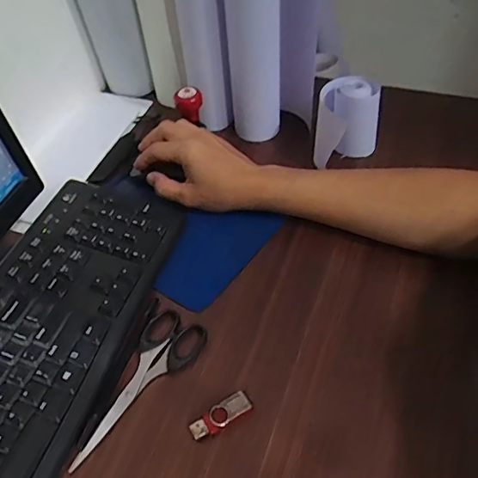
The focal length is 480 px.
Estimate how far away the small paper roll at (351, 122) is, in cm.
56.7
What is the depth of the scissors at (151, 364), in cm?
41.4
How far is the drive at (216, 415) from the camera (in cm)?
38.8
